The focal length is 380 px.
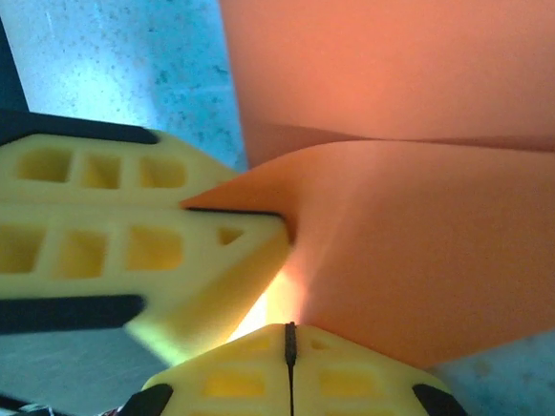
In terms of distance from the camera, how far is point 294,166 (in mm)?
74

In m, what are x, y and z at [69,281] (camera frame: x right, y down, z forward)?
(-0.034, 0.012, 0.061)

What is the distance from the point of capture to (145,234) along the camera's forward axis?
2.88 inches

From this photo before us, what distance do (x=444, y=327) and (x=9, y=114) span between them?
9.9cm

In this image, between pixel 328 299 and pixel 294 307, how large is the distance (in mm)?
15

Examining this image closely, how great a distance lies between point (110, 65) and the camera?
0.177 metres

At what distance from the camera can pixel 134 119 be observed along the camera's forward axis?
0.556ft

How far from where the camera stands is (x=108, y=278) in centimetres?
6.3

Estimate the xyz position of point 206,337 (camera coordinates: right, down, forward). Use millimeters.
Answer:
(-14, 26, 74)

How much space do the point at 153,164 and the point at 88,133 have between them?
0.052ft

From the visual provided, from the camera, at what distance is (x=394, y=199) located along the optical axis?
0.065 m

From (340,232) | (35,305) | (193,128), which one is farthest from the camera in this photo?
(193,128)

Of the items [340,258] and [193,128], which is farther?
[193,128]

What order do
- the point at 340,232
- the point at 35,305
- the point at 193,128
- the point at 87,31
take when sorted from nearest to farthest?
the point at 35,305, the point at 340,232, the point at 193,128, the point at 87,31

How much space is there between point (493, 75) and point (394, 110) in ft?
0.052

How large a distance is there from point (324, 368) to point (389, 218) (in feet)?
0.098

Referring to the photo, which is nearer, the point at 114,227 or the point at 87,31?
the point at 114,227

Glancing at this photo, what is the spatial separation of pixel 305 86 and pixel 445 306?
0.161 feet

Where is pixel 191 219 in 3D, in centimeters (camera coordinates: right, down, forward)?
(-1.7, 0.2, 7.6)

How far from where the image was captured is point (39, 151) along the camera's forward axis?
0.079 metres

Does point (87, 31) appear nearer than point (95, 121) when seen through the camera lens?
No

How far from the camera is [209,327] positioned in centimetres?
7.3

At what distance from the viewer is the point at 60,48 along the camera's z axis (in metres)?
0.254
